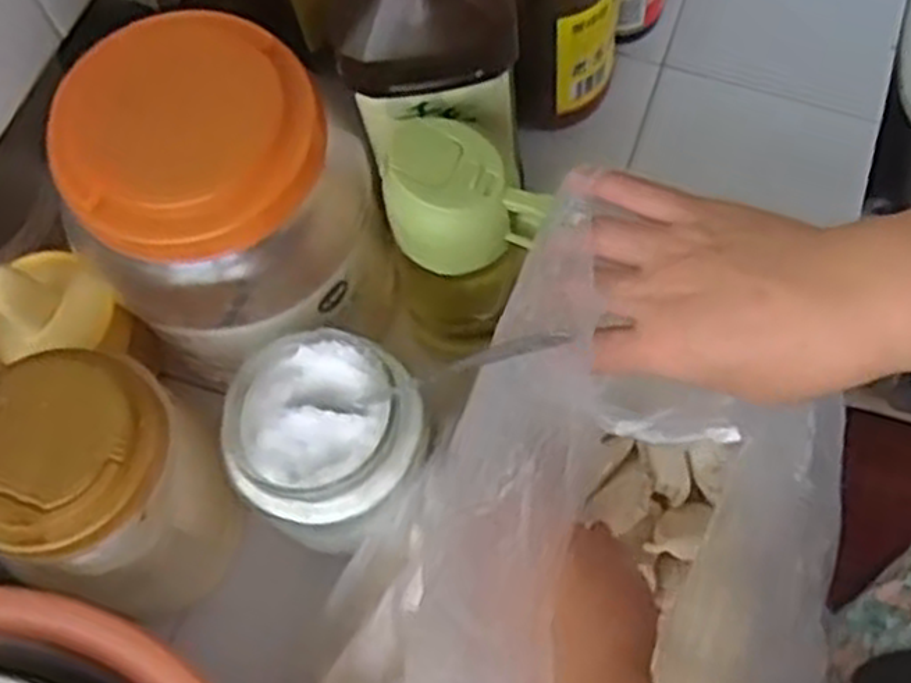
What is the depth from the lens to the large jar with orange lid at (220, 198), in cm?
52.6
